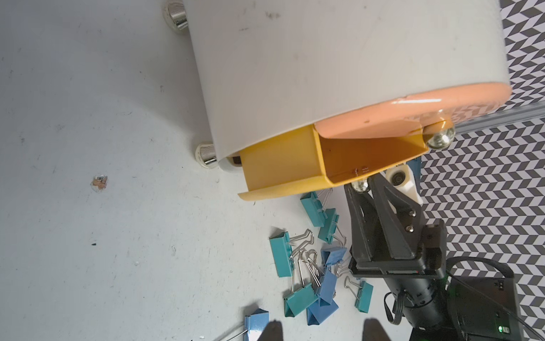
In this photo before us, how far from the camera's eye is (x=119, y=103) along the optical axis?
234 mm

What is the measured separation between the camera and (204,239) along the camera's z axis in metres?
0.265

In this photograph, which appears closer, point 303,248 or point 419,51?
point 419,51

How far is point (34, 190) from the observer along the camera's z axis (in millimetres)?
193

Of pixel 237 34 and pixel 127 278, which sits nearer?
pixel 237 34

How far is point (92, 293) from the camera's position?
0.202 meters

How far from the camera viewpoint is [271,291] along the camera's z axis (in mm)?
312

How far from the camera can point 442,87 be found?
0.104 m

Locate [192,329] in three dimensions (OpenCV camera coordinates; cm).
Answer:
(-7.8, 14.9, 24.4)

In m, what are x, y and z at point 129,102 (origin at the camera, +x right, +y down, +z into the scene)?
(-0.124, -0.055, 0.239)

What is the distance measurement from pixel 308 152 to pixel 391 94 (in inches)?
1.94

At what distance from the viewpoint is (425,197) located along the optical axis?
78.2 cm

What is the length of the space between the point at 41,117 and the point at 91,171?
44 mm

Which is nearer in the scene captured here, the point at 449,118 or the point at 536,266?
the point at 449,118

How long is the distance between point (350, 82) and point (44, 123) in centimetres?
21.8

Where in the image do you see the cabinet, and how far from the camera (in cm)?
[319,33], 11.7 cm

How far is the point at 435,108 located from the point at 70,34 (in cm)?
26.8

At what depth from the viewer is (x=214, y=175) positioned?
28.2 cm
